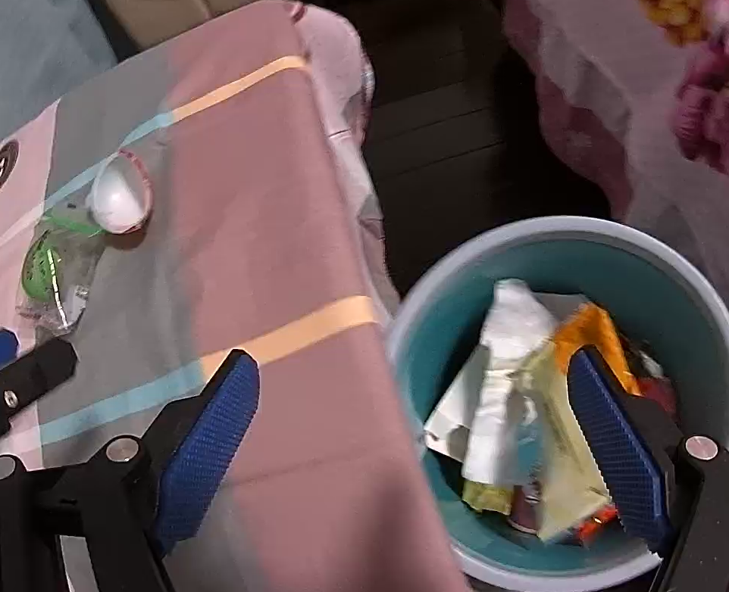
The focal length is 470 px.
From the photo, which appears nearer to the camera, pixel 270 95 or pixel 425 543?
pixel 425 543

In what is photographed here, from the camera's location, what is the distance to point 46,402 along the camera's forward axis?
0.272 metres

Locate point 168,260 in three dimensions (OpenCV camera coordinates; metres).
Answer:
(-0.126, -0.019, 0.280)

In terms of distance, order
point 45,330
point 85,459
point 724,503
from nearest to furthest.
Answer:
1. point 724,503
2. point 85,459
3. point 45,330

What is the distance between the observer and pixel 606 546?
243 mm

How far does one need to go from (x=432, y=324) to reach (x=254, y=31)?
290 mm

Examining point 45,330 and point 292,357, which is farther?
point 45,330

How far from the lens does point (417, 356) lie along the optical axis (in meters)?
0.312

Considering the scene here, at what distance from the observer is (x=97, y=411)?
0.847ft

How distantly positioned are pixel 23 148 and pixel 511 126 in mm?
852

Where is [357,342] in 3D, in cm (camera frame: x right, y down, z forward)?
(-0.4, 2.3, 23.5)

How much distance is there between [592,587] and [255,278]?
0.262 metres

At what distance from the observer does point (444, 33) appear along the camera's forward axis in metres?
1.009

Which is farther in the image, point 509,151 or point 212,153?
point 509,151

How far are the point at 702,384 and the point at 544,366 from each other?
0.117 metres

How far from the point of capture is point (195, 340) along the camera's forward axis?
0.841ft

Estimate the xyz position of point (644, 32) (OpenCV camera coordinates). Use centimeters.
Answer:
(22.9, -21.2, 28.7)

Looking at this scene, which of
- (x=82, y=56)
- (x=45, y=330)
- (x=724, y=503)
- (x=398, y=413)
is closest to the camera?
(x=724, y=503)

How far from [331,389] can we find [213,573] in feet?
0.408

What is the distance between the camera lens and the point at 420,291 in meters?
0.286

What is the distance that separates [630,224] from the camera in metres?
0.403

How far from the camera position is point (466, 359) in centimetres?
39.0

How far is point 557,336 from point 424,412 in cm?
12.5
